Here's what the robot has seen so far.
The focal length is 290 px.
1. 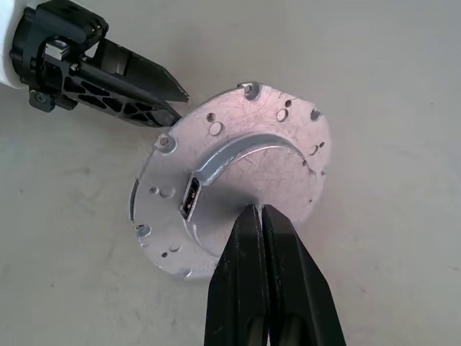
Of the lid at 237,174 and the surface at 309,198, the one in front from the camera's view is the lid at 237,174.
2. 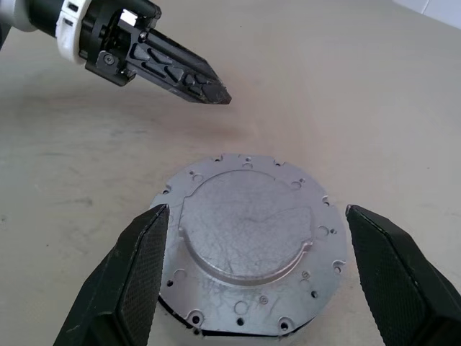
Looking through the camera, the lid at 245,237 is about 4.6 in away.
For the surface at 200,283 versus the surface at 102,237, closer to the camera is the surface at 200,283.
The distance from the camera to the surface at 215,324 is 3.9 in.
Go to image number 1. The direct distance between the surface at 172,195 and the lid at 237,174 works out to 1.0 in.
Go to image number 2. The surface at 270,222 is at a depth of 4.8 in.
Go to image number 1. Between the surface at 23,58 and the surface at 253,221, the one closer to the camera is the surface at 253,221.
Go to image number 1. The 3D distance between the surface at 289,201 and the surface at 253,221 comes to 1.4 in.
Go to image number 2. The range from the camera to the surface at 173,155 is 8.2 in.
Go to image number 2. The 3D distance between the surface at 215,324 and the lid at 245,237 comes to 1.3 in.
